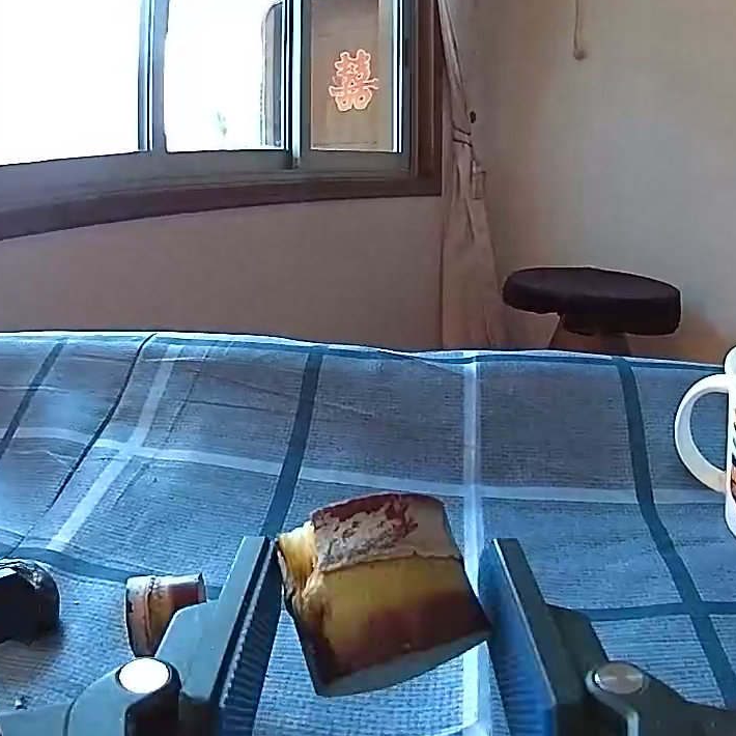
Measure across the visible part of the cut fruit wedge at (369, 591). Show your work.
Real size ≈ 3.0 cm
Edges: (294, 617), (463, 561)
Size in pixels = √((463 − 294)² + (617 − 561)²) = 178 px
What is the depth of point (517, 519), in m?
0.331
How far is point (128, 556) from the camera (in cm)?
29.2
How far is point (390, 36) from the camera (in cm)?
209.1
